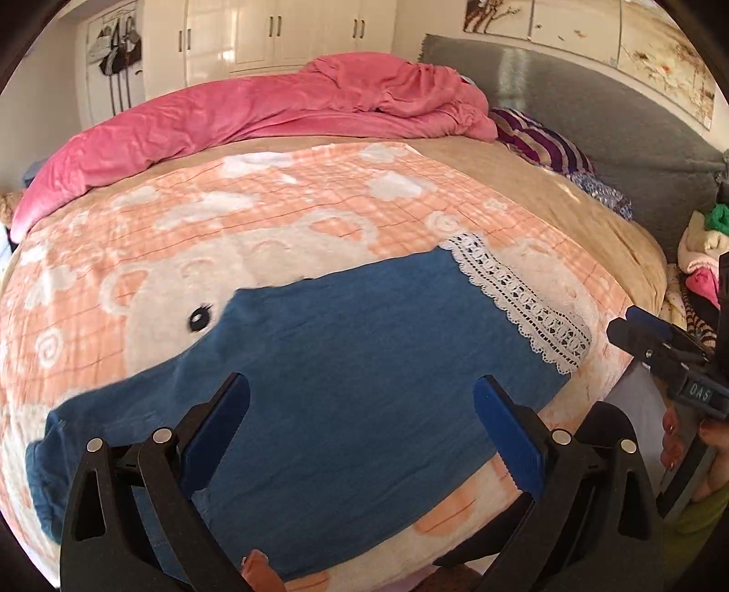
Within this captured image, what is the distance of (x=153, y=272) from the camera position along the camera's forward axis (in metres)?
0.274

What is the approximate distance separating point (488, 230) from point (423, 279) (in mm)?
190

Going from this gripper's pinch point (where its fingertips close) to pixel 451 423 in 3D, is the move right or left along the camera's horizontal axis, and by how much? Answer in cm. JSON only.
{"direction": "right", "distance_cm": 6.7}

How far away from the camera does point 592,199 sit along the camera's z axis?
2.288ft

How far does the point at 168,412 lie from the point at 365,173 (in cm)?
48.8

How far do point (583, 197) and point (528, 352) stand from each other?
2.703 ft

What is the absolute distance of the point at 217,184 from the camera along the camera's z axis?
0.427m

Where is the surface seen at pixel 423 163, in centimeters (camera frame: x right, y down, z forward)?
(13.9, -31.4, 57.6)

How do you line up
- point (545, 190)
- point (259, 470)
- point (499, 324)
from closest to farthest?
point (259, 470) < point (499, 324) < point (545, 190)

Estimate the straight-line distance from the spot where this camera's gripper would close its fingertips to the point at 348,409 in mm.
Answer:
74

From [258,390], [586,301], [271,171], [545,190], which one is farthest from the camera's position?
[545,190]

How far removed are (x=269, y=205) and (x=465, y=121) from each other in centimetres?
88.1

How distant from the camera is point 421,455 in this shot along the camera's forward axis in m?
0.171

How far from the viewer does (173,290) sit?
0.260 meters

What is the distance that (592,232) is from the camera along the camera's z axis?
1.571ft

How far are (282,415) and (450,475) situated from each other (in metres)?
0.127

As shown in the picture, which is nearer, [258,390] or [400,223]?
[258,390]

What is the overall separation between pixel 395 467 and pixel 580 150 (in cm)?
134.9

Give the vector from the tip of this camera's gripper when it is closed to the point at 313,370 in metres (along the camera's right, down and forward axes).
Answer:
(-0.037, 0.019, 0.076)

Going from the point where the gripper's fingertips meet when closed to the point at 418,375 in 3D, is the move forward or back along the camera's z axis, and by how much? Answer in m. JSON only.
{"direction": "forward", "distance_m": 0.082}

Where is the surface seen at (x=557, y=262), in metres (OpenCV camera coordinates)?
(0.307, -0.060, 0.361)

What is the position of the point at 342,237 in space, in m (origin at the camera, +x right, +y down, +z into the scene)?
(-0.024, -0.078, 0.345)

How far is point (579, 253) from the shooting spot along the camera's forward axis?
1.280ft

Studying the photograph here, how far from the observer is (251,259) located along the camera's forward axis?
30.4 cm

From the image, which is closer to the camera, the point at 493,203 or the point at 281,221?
the point at 281,221

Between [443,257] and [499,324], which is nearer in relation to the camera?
[499,324]

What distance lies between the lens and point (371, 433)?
0.587 ft
